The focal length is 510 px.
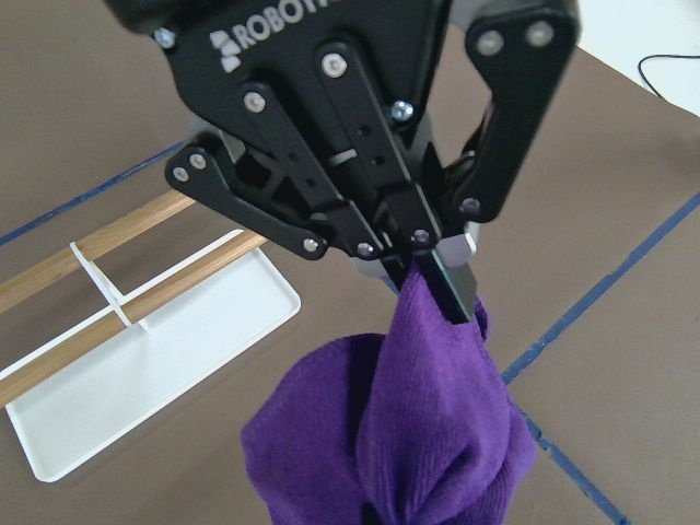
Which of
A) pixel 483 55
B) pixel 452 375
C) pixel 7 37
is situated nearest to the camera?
pixel 483 55

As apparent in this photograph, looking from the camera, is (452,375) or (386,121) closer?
(386,121)

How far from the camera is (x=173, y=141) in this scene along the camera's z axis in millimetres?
564

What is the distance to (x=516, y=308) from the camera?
455 millimetres

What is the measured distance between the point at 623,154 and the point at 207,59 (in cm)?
54.2

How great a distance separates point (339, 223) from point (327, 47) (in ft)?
0.175

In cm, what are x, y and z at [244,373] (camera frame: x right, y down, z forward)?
(-9.0, 9.5, 42.8)

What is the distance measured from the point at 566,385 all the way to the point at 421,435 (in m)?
0.318

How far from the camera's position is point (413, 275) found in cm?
15.7

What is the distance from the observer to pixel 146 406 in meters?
0.415

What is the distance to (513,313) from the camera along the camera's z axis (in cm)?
45.3

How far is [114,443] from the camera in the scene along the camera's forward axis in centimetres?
40.0

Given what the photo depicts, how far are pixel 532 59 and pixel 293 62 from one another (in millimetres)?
53

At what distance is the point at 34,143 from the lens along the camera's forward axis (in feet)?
1.857

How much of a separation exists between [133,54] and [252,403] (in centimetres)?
48.1

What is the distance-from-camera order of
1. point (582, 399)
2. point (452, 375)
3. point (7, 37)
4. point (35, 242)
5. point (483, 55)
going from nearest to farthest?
point (483, 55), point (452, 375), point (582, 399), point (35, 242), point (7, 37)

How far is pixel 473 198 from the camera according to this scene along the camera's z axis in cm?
13.2

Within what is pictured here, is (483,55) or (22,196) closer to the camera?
(483,55)

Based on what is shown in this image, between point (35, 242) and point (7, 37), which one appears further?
point (7, 37)

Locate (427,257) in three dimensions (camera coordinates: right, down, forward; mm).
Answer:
(23, -1, 150)

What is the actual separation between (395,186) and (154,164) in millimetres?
479

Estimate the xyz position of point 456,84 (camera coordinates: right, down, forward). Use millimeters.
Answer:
(126, -211, 606)

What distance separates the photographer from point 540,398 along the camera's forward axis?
0.414 meters
